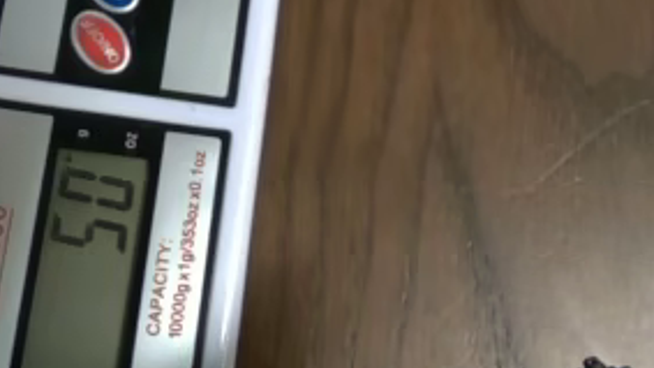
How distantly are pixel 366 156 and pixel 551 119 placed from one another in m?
0.044

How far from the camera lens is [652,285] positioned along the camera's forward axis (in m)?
0.180

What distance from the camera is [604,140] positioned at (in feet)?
0.607

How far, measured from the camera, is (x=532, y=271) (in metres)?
0.178

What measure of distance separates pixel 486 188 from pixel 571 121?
26 millimetres

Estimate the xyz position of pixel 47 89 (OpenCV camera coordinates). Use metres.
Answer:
(-0.061, -0.021, 0.157)

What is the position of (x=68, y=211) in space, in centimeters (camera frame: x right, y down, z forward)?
(-5.5, 0.6, 15.4)

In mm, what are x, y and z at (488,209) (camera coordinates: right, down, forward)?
(36, 6, 180)

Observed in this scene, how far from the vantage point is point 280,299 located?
0.173 m

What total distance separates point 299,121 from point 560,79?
0.206ft

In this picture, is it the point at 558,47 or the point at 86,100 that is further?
the point at 558,47

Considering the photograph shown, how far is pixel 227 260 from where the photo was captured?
0.159 meters

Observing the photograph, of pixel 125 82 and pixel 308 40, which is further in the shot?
pixel 308 40

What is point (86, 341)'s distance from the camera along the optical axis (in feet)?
0.494

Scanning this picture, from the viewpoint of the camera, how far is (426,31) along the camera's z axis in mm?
186

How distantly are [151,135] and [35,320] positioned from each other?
0.150ft

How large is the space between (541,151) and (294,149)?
0.189 ft

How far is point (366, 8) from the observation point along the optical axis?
18.7 cm

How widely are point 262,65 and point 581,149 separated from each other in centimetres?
7.7

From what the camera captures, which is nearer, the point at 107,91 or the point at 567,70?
the point at 107,91

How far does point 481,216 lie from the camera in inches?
7.07
